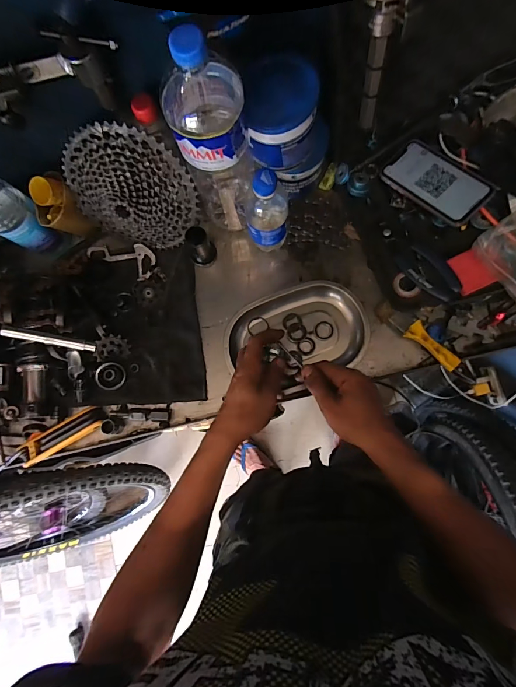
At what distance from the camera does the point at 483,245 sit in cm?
46.8

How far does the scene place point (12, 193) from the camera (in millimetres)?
510

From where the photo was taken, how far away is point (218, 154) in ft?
1.289

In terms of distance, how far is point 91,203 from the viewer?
0.536m

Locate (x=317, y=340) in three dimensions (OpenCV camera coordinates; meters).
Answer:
(0.097, -0.005, 0.565)

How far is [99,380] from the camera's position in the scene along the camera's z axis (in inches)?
21.61

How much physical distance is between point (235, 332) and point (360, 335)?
0.194m

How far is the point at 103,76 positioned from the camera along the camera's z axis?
1.343ft

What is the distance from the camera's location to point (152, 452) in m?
1.406

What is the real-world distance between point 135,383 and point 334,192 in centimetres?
45.8

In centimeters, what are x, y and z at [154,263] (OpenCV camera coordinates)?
(-17.7, -13.6, 59.8)

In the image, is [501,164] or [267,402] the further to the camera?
[501,164]

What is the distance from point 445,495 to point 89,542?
1.423 metres

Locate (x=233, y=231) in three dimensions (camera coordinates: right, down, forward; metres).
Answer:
(-0.043, -0.195, 0.607)

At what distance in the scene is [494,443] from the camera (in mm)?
854

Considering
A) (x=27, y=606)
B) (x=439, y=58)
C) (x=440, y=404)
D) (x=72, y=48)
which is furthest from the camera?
(x=27, y=606)

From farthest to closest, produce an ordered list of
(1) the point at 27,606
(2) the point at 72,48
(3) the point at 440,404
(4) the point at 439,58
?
(1) the point at 27,606 → (3) the point at 440,404 → (4) the point at 439,58 → (2) the point at 72,48

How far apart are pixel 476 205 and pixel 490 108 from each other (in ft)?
0.474

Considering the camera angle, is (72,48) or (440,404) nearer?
(72,48)

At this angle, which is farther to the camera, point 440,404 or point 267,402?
point 440,404

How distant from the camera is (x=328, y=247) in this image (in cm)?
58.0

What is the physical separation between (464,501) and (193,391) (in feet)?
1.240

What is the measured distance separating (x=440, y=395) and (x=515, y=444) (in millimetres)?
237
